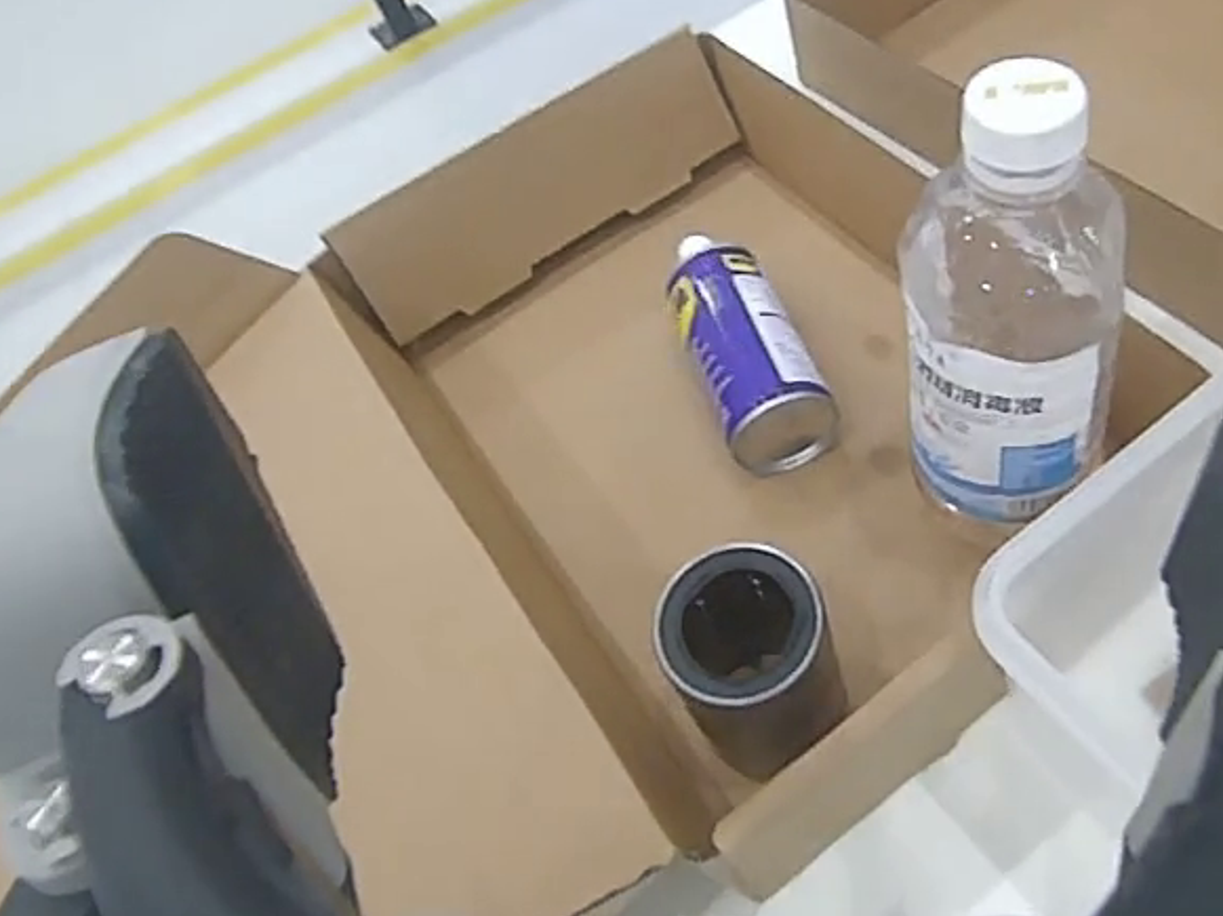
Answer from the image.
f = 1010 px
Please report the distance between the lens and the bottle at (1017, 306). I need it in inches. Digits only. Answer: 10.6
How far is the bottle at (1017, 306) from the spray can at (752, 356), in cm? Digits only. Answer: 13.0
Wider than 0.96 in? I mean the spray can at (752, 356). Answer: Yes.
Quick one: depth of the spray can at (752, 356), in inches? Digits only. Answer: 14.9
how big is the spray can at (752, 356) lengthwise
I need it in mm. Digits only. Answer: 104
